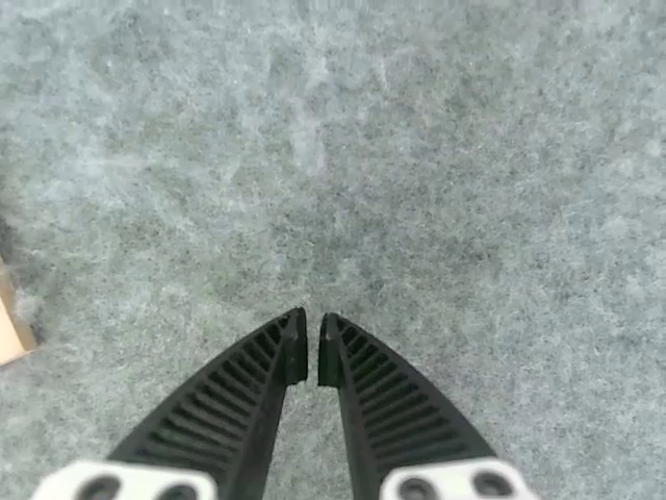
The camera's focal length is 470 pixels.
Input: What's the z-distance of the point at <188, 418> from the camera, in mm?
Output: 93
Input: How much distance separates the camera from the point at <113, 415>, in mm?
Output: 152
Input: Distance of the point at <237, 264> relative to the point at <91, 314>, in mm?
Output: 49
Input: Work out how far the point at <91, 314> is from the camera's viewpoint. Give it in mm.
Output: 153
